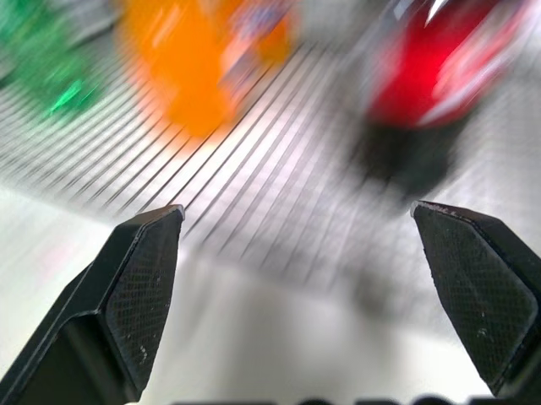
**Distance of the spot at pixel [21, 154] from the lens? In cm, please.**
Maybe 25.9cm.

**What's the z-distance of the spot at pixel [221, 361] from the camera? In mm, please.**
Roughly 140mm.

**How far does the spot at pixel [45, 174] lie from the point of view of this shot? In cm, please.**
Roughly 23.8cm from the viewpoint.

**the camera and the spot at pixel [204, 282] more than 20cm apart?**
No.

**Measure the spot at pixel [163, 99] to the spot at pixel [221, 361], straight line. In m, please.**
I get 0.161m.

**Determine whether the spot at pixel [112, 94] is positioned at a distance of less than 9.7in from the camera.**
No.

